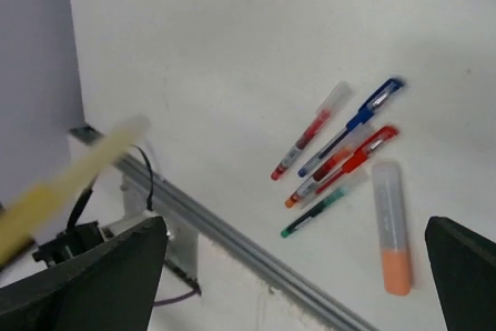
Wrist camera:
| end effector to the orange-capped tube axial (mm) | 118 |
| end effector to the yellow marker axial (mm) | 60 |
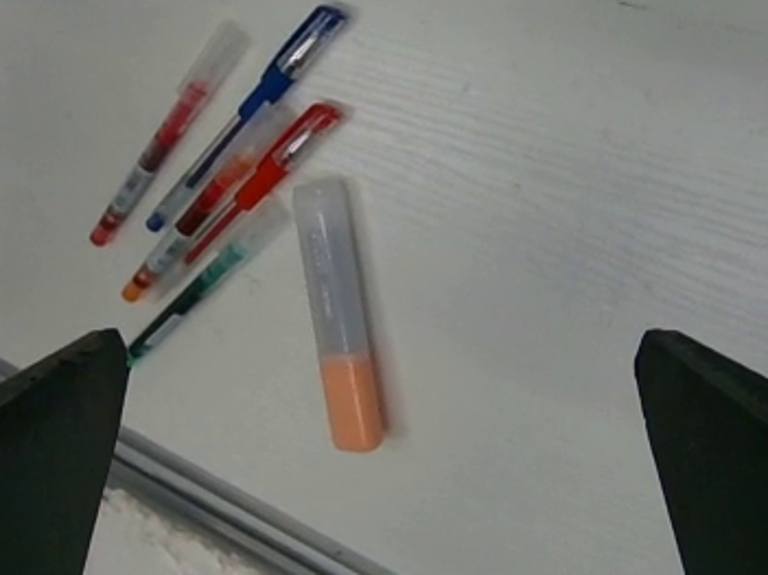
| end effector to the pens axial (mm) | 191 |
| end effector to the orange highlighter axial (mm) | 131 |
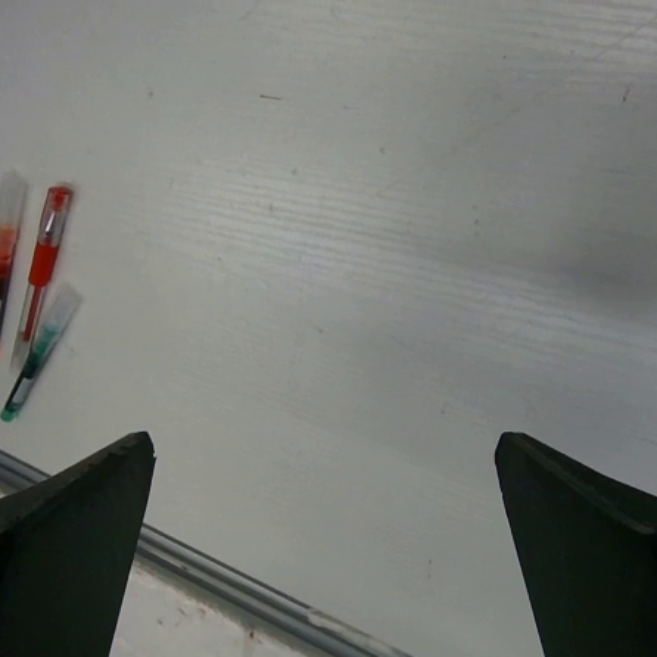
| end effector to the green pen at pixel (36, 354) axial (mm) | 158 |
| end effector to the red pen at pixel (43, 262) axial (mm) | 172 |
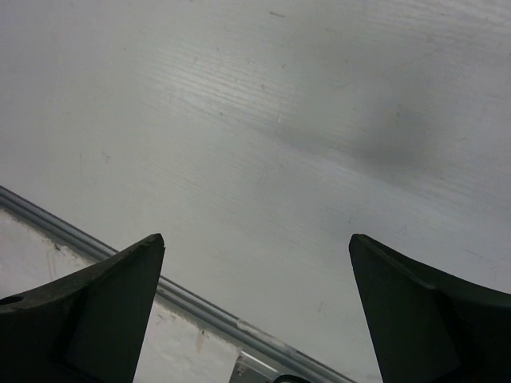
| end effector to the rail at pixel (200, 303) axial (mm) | 55 |
